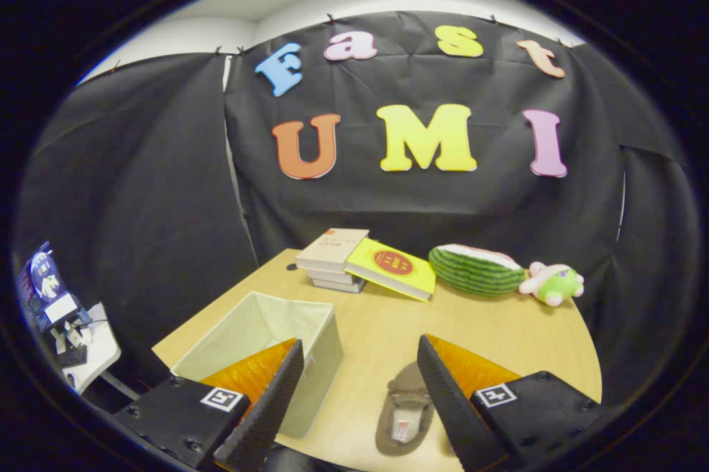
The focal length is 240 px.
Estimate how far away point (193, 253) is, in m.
0.966
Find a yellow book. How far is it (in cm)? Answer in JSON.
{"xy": [393, 267], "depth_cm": 69.8}
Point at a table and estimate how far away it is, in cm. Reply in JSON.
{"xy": [393, 330], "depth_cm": 54.2}
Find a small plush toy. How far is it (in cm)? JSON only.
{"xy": [555, 282], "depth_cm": 47.3}
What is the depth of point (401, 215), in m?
0.919
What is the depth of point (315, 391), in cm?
32.5
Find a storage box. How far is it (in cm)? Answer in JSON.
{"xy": [264, 335], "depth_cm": 48.2}
